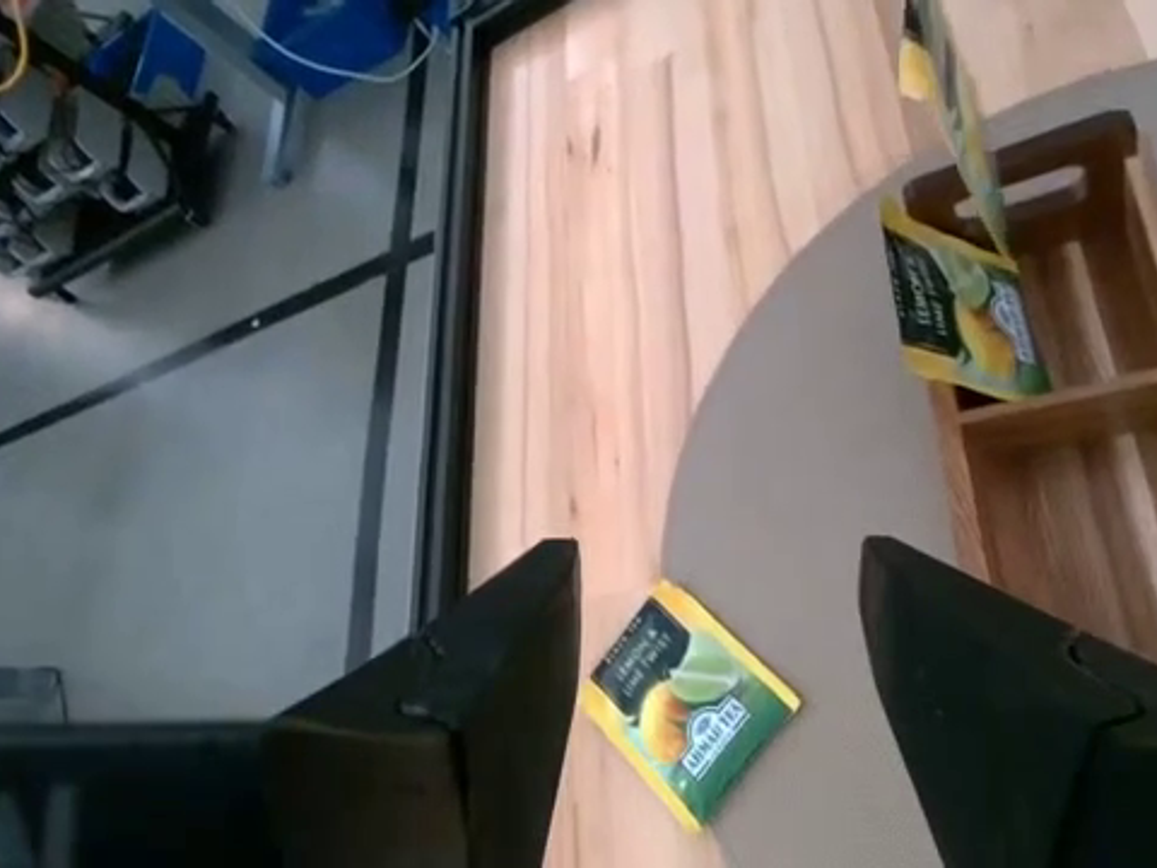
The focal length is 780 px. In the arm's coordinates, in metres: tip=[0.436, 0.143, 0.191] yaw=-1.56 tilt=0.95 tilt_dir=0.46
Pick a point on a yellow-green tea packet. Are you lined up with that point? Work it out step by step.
Yellow-green tea packet: pixel (924, 75)
Going straight down, the gripper lands at: (996, 726)
Offset right in the picture ≈ 0.038 m (measured parallel to the ground, though from here the point appears left of the landing spot)
Offset up in the picture ≈ 0.101 m
Picture right, in the arm's axes = (cos(yaw), sin(yaw)) = (cos(-1.56), sin(-1.56)) = (0.011, -1.000)
Picture up, in the arm's axes = (-sin(yaw), cos(yaw)) = (1.000, 0.011)
Move = offset right × picture right + offset up × picture up = 0.038 × (0.011, -1.000) + 0.101 × (1.000, 0.011) = (0.101, -0.037) m
New position = tip + move = (0.436, 0.143) + (0.101, -0.037) = (0.537, 0.106) m
Length of the move = √(0.101² + (-0.037)²) = 0.108 m
Lined up (within 0.02 m)? 0.108 ≥ 0.02, so no
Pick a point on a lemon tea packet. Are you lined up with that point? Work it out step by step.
Lemon tea packet: pixel (967, 338)
Going straight down, the gripper lands at: (996, 726)
Offset right in the picture ≈ 0.023 m (measured parallel to the ground, though from here the point appears left of the landing spot)
Offset up in the picture ≈ 0.110 m
Picture right, in the arm's axes = (cos(yaw), sin(yaw)) = (cos(-1.56), sin(-1.56)) = (0.011, -1.000)
Picture up, in the arm's axes = (-sin(yaw), cos(yaw)) = (1.000, 0.011)
Move = offset right × picture right + offset up × picture up = 0.023 × (0.011, -1.000) + 0.110 × (1.000, 0.011) = (0.110, -0.022) m
New position = tip + move = (0.436, 0.143) + (0.110, -0.022) = (0.546, 0.121) m
Length of the move = √(0.110² + (-0.022)²) = 0.112 m
Lined up (within 0.02 m)? 0.112 ≥ 0.02, so no
